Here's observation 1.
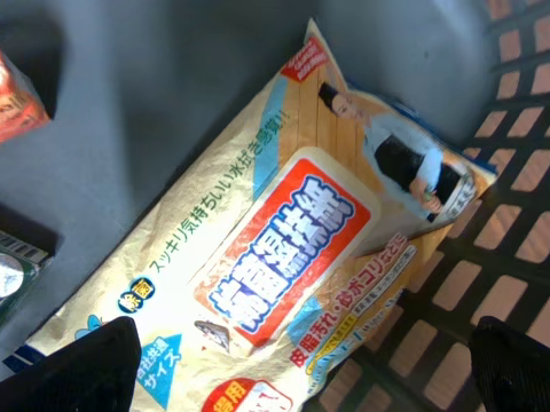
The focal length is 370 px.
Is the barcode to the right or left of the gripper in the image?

left

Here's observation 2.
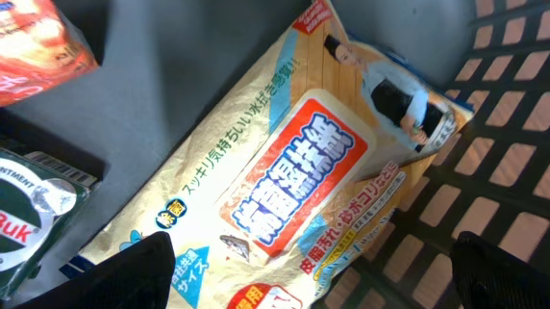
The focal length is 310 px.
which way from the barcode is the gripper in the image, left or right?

right

